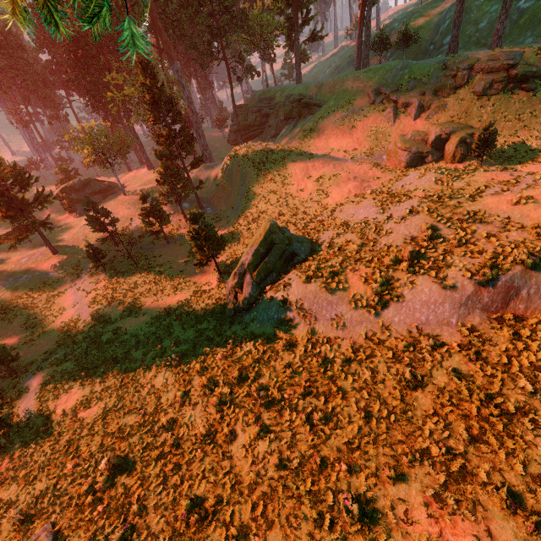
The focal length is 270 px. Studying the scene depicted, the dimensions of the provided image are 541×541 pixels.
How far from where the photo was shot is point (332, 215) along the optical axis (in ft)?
71.0

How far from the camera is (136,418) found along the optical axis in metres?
12.6

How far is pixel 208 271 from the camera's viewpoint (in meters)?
24.6

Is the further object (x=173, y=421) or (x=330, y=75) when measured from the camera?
(x=330, y=75)

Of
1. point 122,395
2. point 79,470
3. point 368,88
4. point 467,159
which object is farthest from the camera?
point 368,88

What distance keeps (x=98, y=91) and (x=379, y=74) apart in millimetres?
45605

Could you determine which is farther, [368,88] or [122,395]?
[368,88]

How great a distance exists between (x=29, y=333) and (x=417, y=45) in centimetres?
6435

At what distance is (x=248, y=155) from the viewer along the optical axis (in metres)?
32.0

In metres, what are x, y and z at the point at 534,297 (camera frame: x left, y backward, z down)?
(-8.64, -8.84, 0.90)

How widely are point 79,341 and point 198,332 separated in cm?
1090

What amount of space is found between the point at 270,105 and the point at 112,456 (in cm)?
5102

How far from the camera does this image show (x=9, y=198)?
2923 centimetres

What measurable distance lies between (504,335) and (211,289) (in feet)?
57.5

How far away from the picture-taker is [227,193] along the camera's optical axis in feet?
118

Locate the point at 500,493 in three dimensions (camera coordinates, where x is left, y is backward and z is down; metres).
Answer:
(-5.17, -6.10, 5.02)

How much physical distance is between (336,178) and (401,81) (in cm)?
1599

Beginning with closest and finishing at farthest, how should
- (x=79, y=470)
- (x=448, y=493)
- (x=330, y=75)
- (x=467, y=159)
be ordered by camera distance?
(x=448, y=493), (x=79, y=470), (x=467, y=159), (x=330, y=75)

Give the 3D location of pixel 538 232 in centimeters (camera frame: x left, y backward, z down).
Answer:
(-984, -995, -138)

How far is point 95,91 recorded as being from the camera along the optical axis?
161 ft

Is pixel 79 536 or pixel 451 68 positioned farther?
pixel 451 68

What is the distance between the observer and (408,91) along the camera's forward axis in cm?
2956

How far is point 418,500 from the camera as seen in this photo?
6.52 metres
